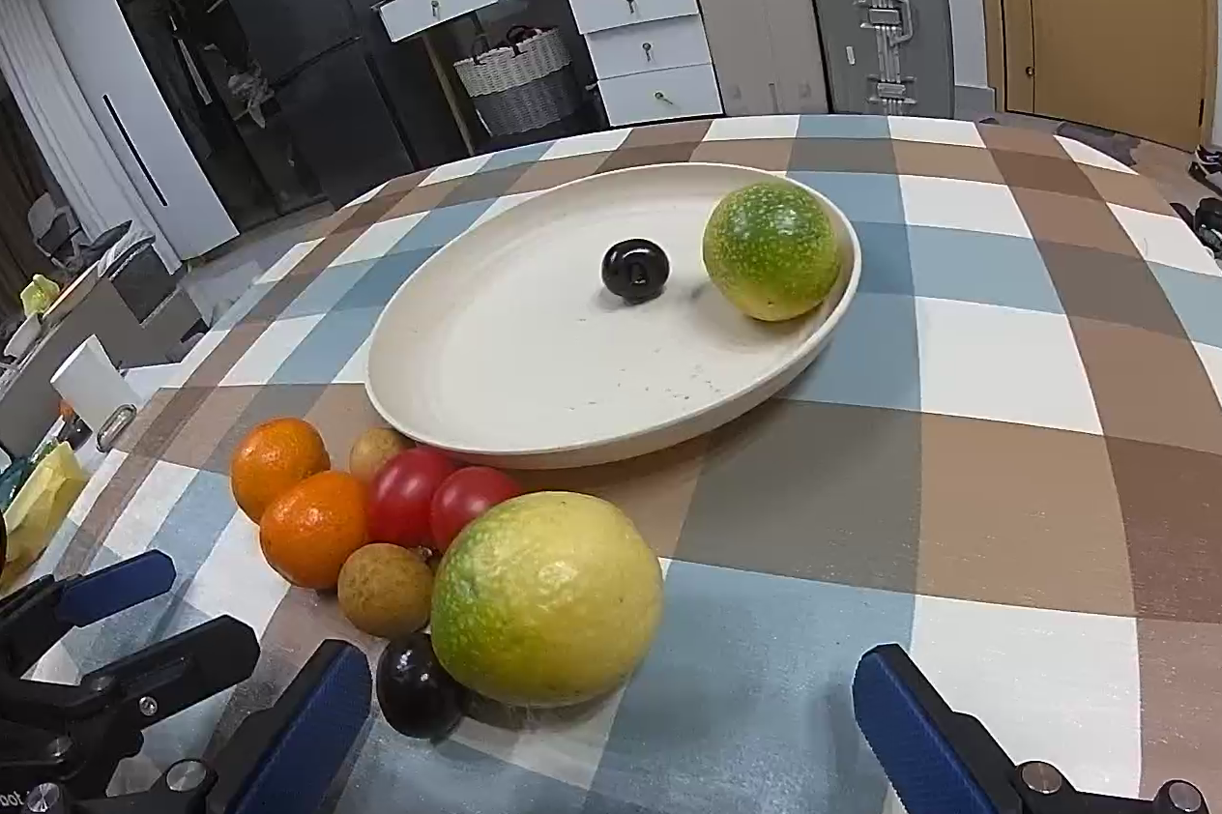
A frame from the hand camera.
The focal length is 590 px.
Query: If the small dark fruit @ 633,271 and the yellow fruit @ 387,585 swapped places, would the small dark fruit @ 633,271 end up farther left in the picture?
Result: Yes
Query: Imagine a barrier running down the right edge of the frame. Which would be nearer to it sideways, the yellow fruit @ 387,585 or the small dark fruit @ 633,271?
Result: The small dark fruit
